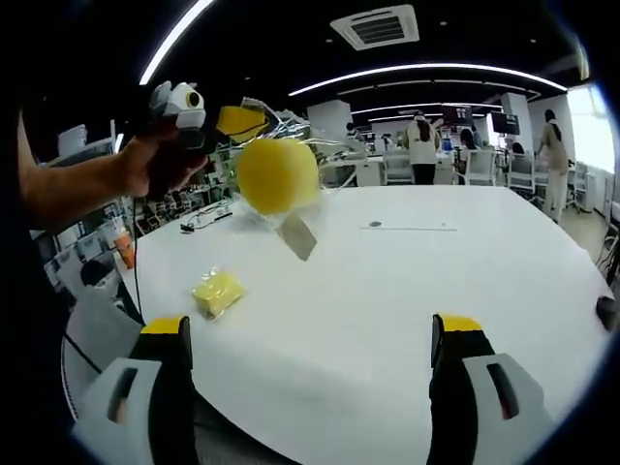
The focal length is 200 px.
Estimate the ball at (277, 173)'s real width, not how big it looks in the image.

Roughly 7.5 cm.

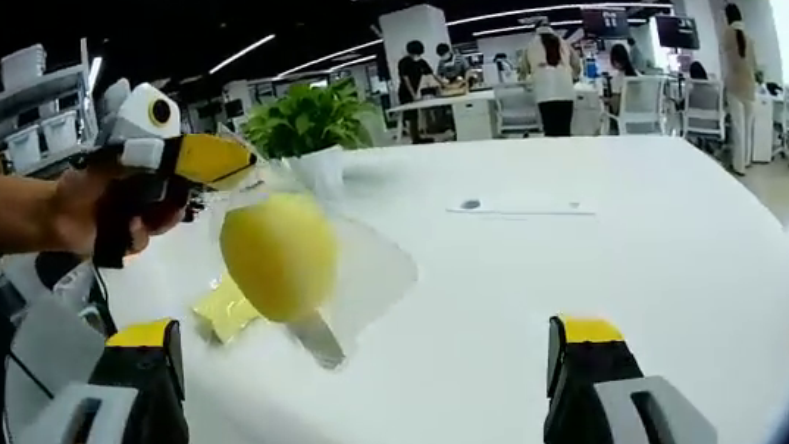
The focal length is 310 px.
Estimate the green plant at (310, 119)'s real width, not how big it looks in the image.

Roughly 18.4 cm.

